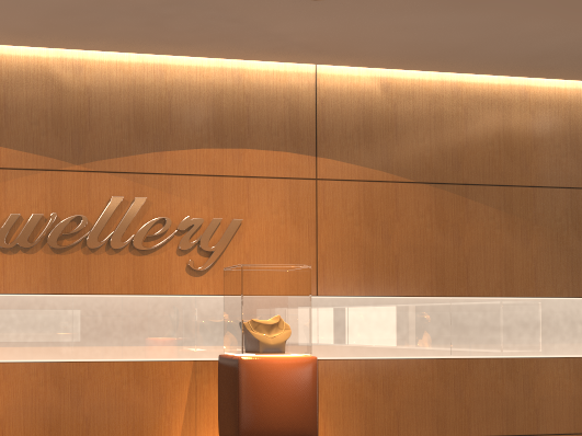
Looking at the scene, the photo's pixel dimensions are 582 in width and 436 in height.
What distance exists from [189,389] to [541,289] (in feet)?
8.22

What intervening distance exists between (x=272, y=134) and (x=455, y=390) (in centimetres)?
206

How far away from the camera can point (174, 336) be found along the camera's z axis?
19.3 feet

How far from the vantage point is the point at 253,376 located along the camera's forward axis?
5.18m

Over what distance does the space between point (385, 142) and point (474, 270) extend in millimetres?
1030

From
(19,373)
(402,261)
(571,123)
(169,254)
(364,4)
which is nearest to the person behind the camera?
(364,4)

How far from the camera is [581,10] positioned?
5.33 m

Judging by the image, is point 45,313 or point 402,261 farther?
point 402,261

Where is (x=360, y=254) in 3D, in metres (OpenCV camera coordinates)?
(0.44, 0.24, 6.32)

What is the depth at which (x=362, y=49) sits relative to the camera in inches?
234

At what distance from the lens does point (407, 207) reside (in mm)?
6456

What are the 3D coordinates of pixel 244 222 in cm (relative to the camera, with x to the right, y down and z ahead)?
(-29, 3, 610)

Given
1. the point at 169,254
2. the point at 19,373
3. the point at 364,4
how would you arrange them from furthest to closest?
the point at 169,254 > the point at 19,373 > the point at 364,4

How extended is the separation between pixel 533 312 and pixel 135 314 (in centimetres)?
269

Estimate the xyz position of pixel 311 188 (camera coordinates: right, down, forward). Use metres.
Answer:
(0.13, -0.18, 6.27)

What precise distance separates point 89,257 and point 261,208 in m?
1.13

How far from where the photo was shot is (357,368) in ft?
20.5

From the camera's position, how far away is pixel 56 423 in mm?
5606

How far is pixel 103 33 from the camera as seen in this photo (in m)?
5.48

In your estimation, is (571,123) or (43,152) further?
(571,123)

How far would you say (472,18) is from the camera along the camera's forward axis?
5.40 m

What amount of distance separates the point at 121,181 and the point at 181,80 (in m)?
0.74
